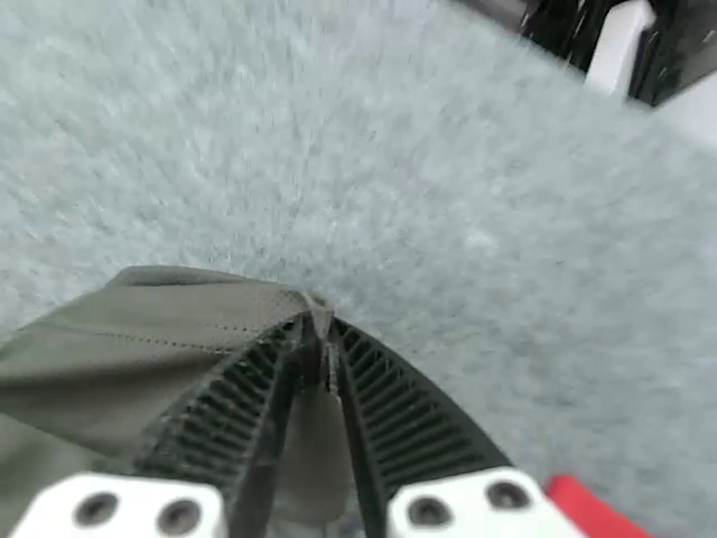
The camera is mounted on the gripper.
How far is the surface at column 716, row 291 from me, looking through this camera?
Somewhere near 0.264 m.
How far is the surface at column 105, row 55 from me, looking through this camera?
Somewhere near 0.239 m.
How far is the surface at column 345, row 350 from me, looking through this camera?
Somewhere near 0.121 m.
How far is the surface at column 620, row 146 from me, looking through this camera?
Somewhere near 0.271 m.
